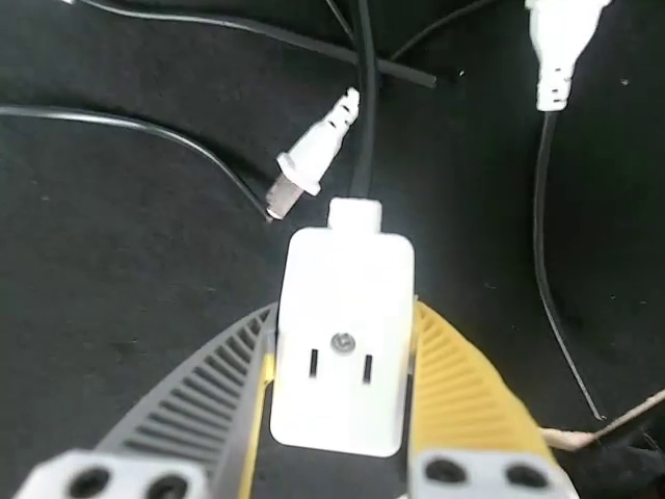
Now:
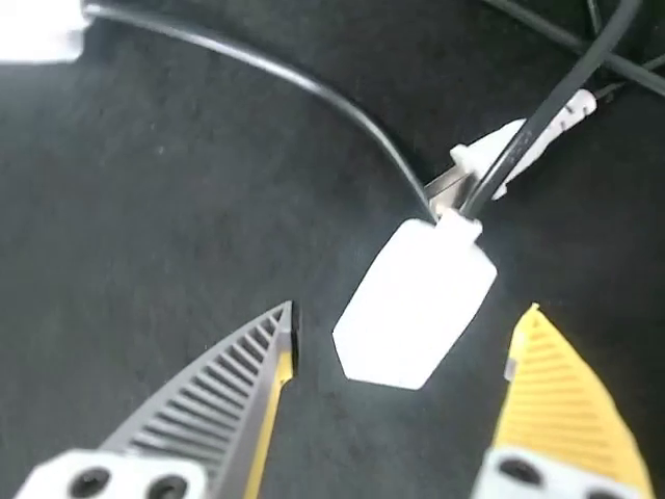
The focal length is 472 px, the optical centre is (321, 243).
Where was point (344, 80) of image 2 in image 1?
[172, 115]
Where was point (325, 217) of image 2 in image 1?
[193, 223]
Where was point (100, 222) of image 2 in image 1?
[20, 264]
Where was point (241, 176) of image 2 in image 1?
[117, 205]
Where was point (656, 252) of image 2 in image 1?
[444, 195]
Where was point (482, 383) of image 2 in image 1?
hidden
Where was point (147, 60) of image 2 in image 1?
[11, 133]
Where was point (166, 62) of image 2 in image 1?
[27, 131]
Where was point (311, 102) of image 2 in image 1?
[152, 138]
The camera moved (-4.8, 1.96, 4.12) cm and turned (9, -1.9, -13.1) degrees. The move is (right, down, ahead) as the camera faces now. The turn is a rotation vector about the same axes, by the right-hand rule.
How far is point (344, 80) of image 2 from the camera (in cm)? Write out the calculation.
In image 1: (172, 115)
Lens distortion: small
With the camera's turn undone = (172, 115) rotated by (-9, 1.9, 13.1) degrees = (217, 165)
Disparity in x = 217 - 344 = -127 px
Pixels from centre = 217 - 321 = -104 px
Depth = (focal length * move right - pixels from centre * move ahead) / disparity = (472 * (-4.8) - (-104) * 4.12) / (-127) = (-2265.6 - (-428.48)) / (-127) = -1837.12 / (-127) = 14.5 cm
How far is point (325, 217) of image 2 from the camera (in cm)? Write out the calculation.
In image 1: (193, 223)
Lens distortion: small
With the camera's turn undone = (193, 223) rotated by (-9, 1.9, 13.1) degrees = (209, 270)
Disparity in x = 209 - 325 = -116 px
Pixels from centre = 209 - 321 = -112 px
Depth = (focal length * move right - pixels from centre * move ahead) / disparity = (472 * (-4.8) - (-112) * 4.12) / (-116) = (-2265.6 - (-461.44)) / (-116) = -1804.16 / (-116) = 15.6 cm
